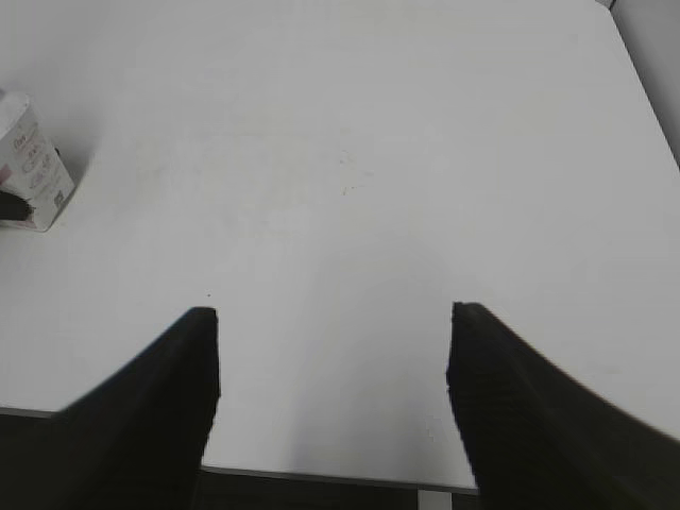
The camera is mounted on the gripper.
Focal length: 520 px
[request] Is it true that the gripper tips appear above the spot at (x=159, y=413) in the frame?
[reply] Yes
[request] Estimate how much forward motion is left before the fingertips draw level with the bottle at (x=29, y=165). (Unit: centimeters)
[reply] 26.7 cm
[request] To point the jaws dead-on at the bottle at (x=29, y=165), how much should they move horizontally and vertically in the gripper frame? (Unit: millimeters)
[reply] Left: 214 mm, down: 36 mm
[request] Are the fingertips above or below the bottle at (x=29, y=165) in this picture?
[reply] Below
